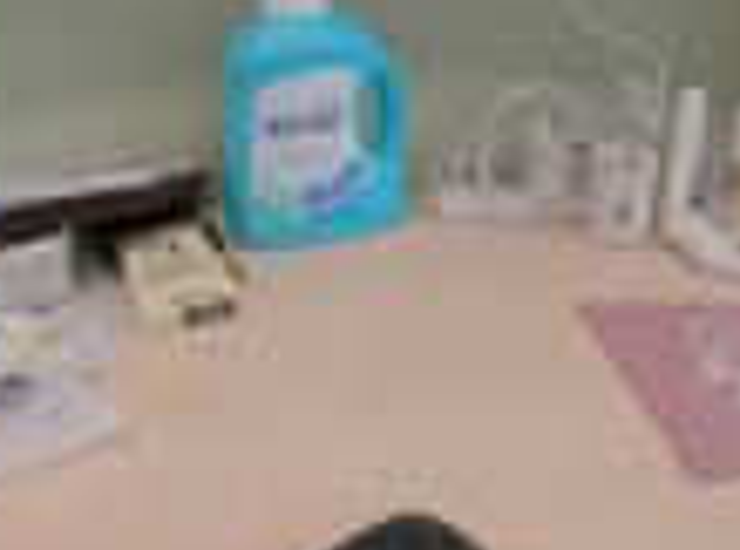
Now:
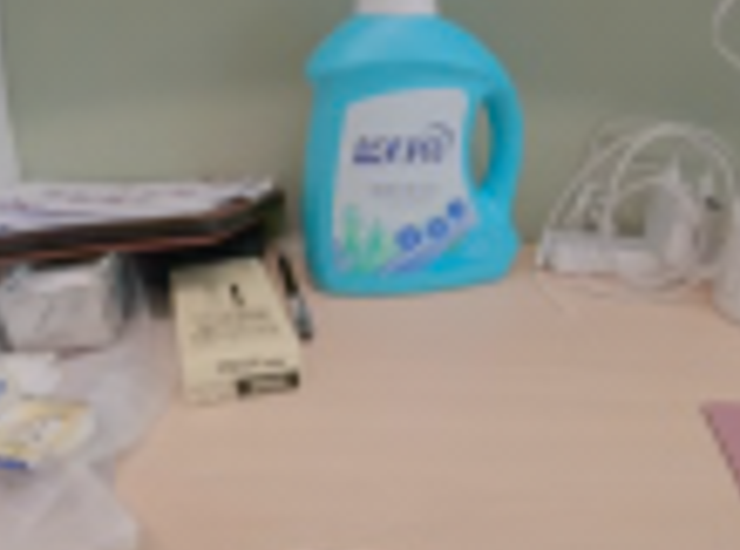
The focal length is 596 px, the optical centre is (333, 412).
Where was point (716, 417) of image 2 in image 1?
[587, 309]
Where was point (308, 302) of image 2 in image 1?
[234, 254]
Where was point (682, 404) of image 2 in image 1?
[560, 306]
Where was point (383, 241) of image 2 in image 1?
[294, 198]
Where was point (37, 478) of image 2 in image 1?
[33, 392]
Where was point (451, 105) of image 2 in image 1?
[343, 83]
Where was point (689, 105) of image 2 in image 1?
[554, 66]
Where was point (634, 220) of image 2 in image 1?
[512, 169]
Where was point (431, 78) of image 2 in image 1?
[326, 62]
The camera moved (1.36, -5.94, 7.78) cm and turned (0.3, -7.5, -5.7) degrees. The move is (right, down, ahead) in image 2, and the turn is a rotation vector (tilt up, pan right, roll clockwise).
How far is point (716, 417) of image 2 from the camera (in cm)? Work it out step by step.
Same point in image 1: (587, 309)
Lens distortion: too large to triangulate
Estimated depth ≈ 33.6 cm
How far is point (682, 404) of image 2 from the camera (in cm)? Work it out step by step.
Same point in image 1: (560, 306)
Lens distortion: too large to triangulate
Estimated depth ≈ 34.9 cm
